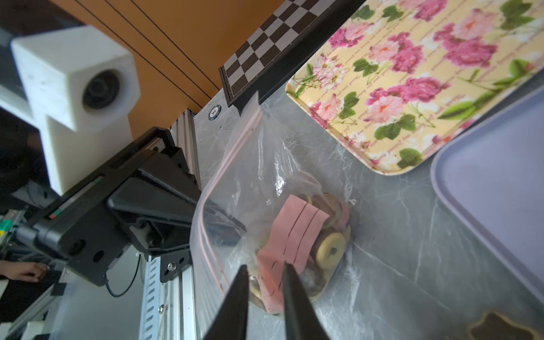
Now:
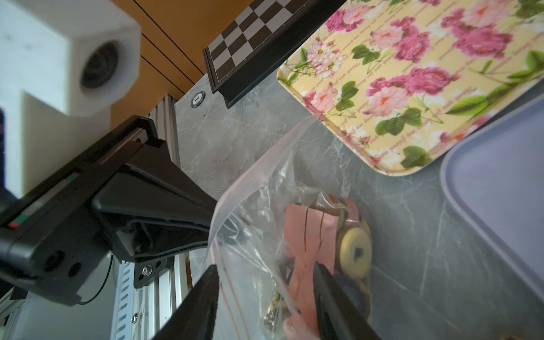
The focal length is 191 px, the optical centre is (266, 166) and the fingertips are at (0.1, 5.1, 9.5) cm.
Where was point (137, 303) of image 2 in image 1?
[163, 296]
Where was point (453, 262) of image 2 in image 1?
[444, 251]
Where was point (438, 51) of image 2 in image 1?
[430, 62]
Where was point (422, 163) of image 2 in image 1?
[415, 163]
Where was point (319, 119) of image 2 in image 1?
[323, 127]
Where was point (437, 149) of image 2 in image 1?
[428, 150]
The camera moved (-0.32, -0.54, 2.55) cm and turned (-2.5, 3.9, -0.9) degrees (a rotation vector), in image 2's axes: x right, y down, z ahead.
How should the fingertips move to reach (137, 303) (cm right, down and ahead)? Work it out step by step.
Same point in image 1: (163, 296)
Lens distortion: small
Without the rotation = (163, 296) rotated by (2.5, -3.9, 0.9) degrees = (147, 287)
Disparity in y = 287 − 303 = -16 px
Pixels from centre = 287 − 166 = 121 px
Depth = (focal length × move down − pixels from centre × move ahead) ÷ disparity = (191 × (-0.54) − 121 × 2.55) ÷ (-16) = (-103.14 − 308.55) ÷ (-16) = -411.69 ÷ (-16) = 25.7 cm
Right of the camera ≈ -17.3 cm
Down from the camera ≈ 17.3 cm
From the fingertips = (right, down, depth) − fingertips = (-17.3, 17.3, 25.7) − (0.1, 5.1, 9.5) = (-17.4, 12.2, 16.2) cm
If I closed now, would that point be between the fingertips? no
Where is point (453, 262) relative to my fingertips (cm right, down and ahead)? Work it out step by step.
Same point in image 1: (444, 251)
Lens distortion: small
Without the rotation = (444, 251) rotated by (2.5, -3.9, 0.9) degrees = (417, 239)
Disparity in x = 417 − 453 = -36 px
Pixels from centre = 417 − 266 = 151 px
Depth = (focal length × move right − pixels from centre × move ahead) ÷ disparity = (191 × (-0.32) − 151 × 2.55) ÷ (-36) = (-61.12 − 385.05) ÷ (-36) = -446.17 ÷ (-36) = 12.4 cm
Right of the camera ≈ 12.2 cm
Down from the camera ≈ 5.9 cm
From the fingertips = (right, down, depth) − fingertips = (12.2, 5.9, 12.4) − (0.1, 5.1, 9.5) = (12.1, 0.8, 2.9) cm
If I closed now, would that point be between the fingertips? no
